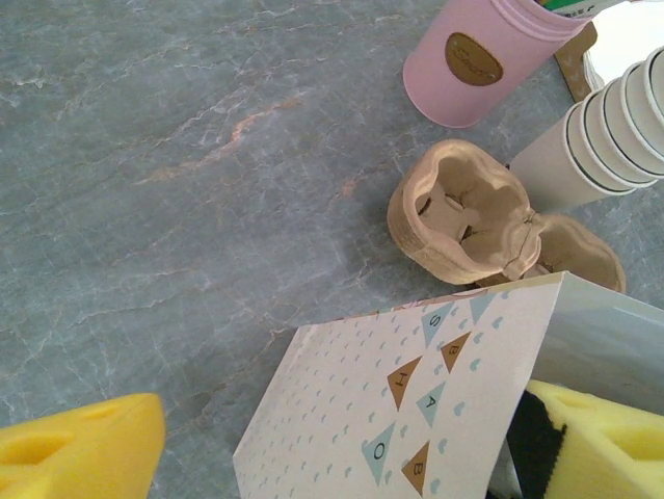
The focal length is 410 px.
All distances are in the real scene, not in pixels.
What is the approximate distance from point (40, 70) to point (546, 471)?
42.8cm

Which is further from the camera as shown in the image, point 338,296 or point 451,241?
point 338,296

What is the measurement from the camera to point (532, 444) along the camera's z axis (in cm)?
8.1

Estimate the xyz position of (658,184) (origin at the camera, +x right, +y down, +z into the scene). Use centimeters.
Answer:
(41.5, -8.3, 51.9)

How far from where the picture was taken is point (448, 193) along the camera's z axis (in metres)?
0.38

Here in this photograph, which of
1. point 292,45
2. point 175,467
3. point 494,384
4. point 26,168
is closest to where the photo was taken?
point 494,384

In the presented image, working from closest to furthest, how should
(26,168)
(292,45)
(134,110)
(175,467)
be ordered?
(175,467), (26,168), (134,110), (292,45)

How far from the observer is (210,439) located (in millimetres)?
305

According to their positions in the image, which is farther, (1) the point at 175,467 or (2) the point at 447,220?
(2) the point at 447,220

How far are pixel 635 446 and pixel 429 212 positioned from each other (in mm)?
306

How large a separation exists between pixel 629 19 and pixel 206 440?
2.187 ft

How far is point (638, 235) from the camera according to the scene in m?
0.49

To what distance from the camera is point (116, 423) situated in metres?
0.08

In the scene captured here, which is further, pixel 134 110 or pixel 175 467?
pixel 134 110

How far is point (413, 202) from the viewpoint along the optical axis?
317mm

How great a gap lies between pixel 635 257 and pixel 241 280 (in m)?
0.45

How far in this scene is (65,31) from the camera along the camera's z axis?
34.9 centimetres

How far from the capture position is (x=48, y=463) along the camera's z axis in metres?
0.06

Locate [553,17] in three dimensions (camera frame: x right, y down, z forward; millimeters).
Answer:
(163, -171, 300)

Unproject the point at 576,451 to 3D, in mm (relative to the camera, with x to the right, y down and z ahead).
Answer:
(40, 33, 66)

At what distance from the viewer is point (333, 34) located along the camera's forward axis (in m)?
0.43

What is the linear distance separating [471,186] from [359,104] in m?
0.14

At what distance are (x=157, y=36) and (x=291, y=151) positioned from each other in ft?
0.53
